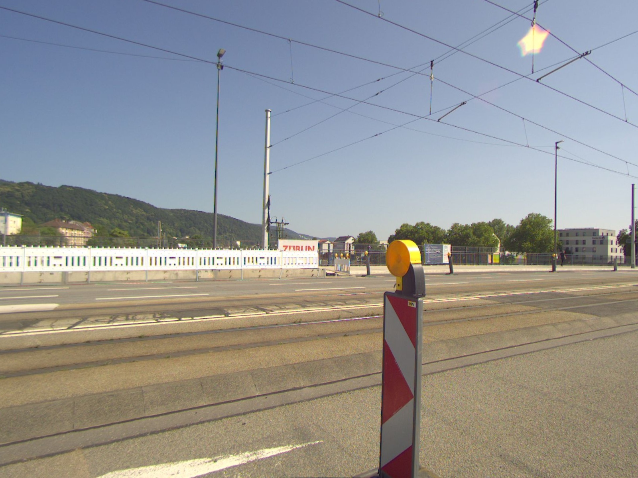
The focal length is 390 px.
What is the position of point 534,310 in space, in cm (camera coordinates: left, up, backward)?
(-435, -140, -783)

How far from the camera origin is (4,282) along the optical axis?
588 inches

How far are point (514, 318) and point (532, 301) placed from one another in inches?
106

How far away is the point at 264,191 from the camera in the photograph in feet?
79.0

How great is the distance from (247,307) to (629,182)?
5549cm

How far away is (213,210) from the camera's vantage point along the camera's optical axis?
22.8m

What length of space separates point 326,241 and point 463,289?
67.2 ft

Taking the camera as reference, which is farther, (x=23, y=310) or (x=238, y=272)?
(x=238, y=272)

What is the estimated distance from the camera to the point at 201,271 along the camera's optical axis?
18.7m

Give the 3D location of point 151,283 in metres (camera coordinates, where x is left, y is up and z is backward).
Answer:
(6.25, -1.62, -14.80)

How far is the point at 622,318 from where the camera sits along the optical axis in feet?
25.6

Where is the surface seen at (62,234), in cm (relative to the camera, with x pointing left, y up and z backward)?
(1477, 24, -2287)

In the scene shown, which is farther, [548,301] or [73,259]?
[73,259]

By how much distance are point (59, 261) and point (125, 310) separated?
10836 millimetres

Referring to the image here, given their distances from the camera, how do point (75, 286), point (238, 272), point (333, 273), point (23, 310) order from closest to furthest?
point (23, 310)
point (75, 286)
point (238, 272)
point (333, 273)

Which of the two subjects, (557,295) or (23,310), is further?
(557,295)

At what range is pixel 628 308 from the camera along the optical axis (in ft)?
27.7

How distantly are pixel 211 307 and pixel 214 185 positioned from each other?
16.1 meters

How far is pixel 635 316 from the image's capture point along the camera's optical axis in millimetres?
8126

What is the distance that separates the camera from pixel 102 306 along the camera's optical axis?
25.5 ft

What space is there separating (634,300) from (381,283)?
7739 millimetres

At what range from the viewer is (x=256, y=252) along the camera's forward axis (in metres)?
20.1

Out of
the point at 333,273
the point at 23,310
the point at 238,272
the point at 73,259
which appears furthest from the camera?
the point at 333,273
